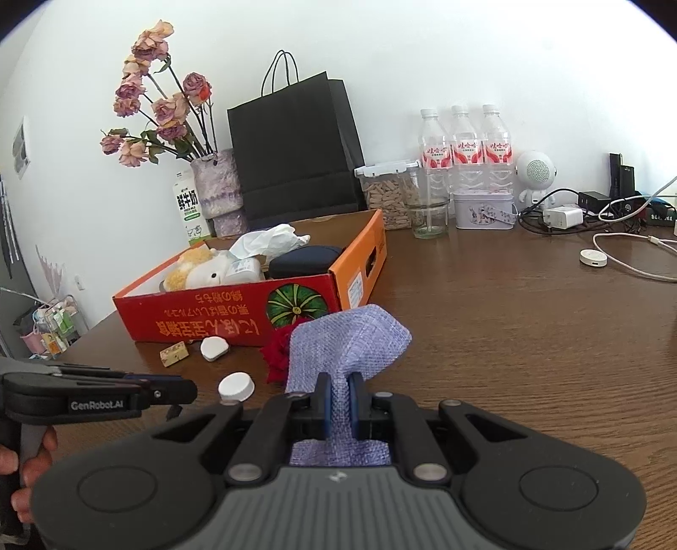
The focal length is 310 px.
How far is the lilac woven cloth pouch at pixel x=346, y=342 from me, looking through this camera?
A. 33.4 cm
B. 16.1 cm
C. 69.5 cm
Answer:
B
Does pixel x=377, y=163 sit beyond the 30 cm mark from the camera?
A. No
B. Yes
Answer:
B
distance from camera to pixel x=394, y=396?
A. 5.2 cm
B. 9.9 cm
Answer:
B
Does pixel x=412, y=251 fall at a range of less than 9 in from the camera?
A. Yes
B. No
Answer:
B
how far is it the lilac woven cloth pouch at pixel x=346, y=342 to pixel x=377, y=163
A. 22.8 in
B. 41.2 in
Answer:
A
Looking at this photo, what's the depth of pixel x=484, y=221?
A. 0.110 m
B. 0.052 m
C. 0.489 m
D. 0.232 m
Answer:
C
